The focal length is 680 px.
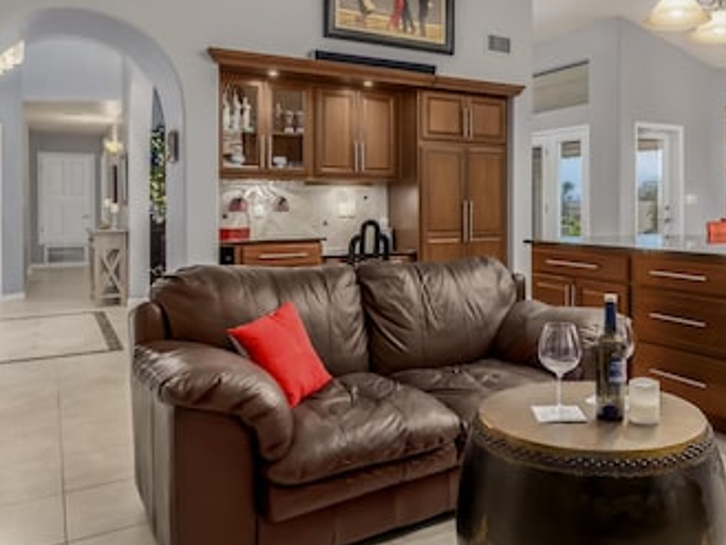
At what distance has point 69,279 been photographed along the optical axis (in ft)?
38.6

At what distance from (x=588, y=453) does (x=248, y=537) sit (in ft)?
3.89

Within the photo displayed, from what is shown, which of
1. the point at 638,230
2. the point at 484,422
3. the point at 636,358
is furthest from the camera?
the point at 638,230

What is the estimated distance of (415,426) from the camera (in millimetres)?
2368

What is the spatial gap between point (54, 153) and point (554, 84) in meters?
10.4

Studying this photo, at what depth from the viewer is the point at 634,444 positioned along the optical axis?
1.54 m

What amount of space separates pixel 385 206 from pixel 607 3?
11.7 feet

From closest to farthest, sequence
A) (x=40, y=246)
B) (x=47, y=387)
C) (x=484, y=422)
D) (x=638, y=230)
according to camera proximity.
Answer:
(x=484, y=422), (x=47, y=387), (x=638, y=230), (x=40, y=246)

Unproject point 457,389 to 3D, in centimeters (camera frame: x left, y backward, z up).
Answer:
(-39, -270, -46)

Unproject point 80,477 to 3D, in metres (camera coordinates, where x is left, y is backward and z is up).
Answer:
(1.18, -3.32, -0.87)

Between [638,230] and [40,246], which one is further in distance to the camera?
[40,246]

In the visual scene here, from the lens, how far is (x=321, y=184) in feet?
18.5

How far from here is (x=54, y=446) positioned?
376cm

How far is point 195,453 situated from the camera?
7.11 feet

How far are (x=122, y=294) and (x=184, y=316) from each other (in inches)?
251

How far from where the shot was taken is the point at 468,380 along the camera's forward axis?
9.20 feet

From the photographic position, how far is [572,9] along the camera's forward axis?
23.7 ft

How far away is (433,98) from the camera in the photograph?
17.5ft

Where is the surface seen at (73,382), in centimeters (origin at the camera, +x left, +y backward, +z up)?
(185, -501, -70)

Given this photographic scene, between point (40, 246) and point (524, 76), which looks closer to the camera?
point (524, 76)

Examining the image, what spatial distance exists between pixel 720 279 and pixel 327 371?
1.88 m

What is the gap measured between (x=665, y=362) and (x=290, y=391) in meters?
2.05

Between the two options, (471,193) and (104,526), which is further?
(471,193)
